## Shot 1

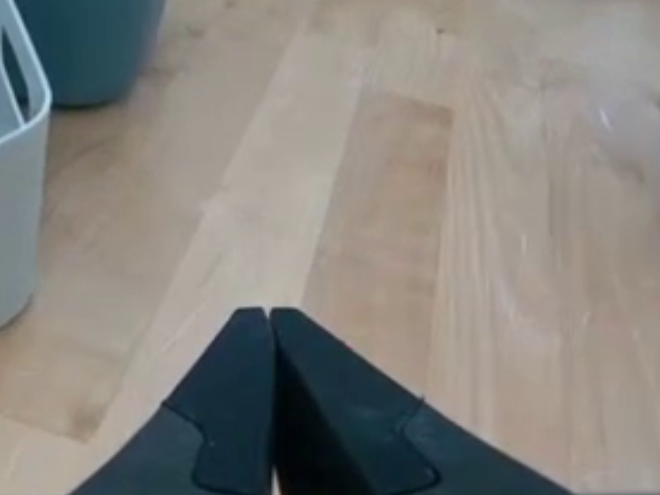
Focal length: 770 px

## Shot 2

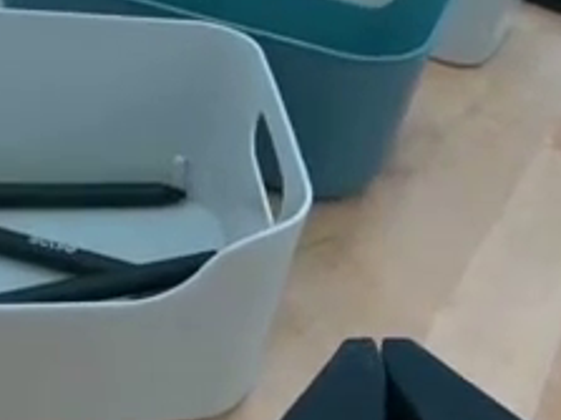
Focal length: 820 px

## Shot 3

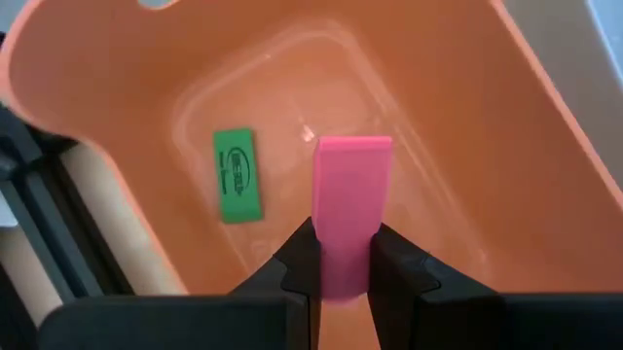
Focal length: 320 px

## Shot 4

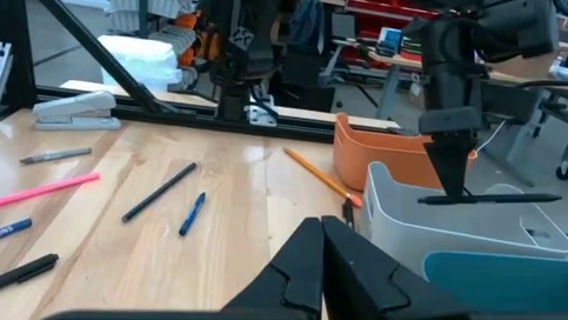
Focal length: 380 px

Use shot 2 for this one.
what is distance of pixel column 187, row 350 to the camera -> Looking through the camera, pixel column 187, row 350 is about 9 in away.
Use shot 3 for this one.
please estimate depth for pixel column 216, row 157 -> The camera is separated from pixel column 216, row 157 by 6 in.
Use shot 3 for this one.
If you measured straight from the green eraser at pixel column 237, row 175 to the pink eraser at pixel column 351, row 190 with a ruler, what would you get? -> The 3D distance between the green eraser at pixel column 237, row 175 and the pink eraser at pixel column 351, row 190 comes to 4 in.
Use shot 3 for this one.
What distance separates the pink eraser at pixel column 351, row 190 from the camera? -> The distance from the camera to the pink eraser at pixel column 351, row 190 is 3 in.
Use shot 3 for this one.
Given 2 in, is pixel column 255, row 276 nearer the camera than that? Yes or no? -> no
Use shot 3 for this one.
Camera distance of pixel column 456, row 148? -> The range from the camera to pixel column 456, row 148 is 6 in.
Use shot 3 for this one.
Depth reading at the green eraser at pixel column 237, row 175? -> The picture puts the green eraser at pixel column 237, row 175 at a depth of 6 in.
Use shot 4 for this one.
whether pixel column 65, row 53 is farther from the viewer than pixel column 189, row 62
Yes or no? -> yes
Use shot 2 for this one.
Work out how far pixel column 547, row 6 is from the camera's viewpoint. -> The distance from the camera to pixel column 547, row 6 is 25 in.
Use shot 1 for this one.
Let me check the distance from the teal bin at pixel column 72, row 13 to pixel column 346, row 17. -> Between the teal bin at pixel column 72, row 13 and pixel column 346, row 17, the distance is 8 in.
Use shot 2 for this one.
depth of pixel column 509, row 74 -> From the lens, pixel column 509, row 74 is about 21 in away.
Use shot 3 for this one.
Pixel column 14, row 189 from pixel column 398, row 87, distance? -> From pixel column 14, row 189 to pixel column 398, row 87 it is 8 in.
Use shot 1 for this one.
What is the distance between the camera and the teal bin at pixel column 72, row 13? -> The picture puts the teal bin at pixel column 72, row 13 at a depth of 12 in.
